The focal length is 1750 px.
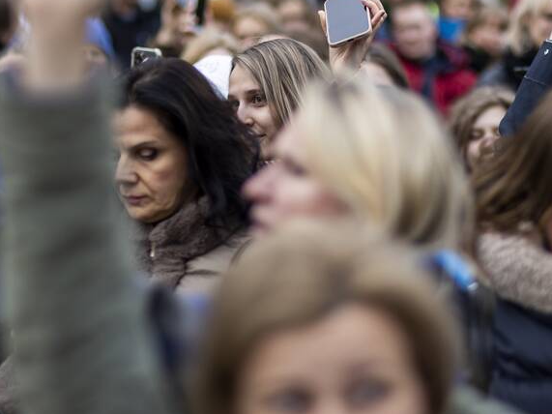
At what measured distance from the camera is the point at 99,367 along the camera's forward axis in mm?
2174

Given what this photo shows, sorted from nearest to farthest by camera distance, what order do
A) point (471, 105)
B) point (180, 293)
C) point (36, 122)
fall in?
point (36, 122)
point (180, 293)
point (471, 105)

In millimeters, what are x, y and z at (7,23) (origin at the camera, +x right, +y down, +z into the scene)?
(-1352, -922, 8800)

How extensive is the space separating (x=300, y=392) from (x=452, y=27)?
34.9 feet

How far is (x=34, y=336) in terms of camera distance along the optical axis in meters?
2.15

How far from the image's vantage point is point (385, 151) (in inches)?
93.9

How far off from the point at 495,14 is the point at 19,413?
885 cm

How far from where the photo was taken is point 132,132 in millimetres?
4203

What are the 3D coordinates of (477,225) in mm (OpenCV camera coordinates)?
(382, 36, 3329)

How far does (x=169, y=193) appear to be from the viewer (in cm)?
416

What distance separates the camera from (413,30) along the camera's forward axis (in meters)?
10.5

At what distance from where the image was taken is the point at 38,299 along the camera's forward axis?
2.14m

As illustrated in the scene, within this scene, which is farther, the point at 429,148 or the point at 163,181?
the point at 163,181

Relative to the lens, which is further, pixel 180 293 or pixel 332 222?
pixel 180 293

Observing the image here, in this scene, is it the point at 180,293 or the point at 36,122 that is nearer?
the point at 36,122

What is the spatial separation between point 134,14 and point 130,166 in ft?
28.2

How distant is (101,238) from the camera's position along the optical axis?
7.12 ft

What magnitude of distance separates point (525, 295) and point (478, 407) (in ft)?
2.57

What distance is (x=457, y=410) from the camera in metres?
2.38

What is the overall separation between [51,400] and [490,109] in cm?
455

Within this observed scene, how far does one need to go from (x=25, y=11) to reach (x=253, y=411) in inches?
22.6

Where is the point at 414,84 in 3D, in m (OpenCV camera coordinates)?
(0.83, -0.73, 10.46)

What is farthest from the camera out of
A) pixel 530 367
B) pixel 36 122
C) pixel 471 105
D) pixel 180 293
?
pixel 471 105
